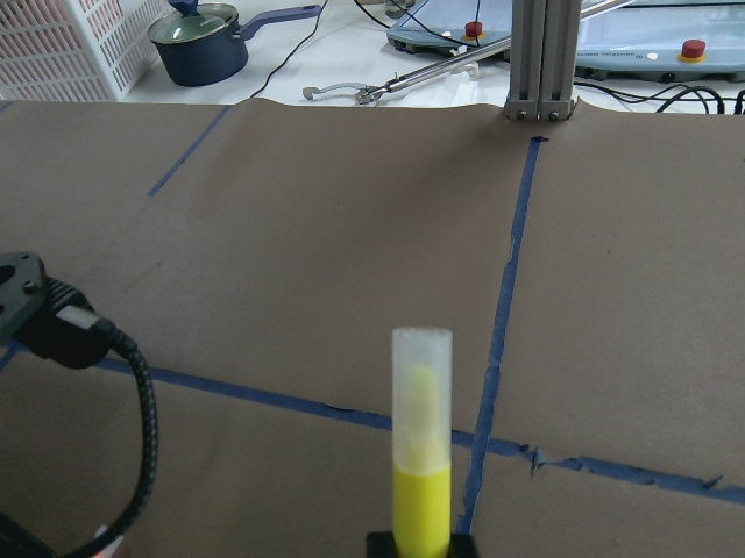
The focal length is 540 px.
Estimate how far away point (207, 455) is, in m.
0.37
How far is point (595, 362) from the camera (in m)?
0.37
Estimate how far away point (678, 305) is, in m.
0.39
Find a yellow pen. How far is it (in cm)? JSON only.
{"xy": [423, 351], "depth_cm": 13.6}
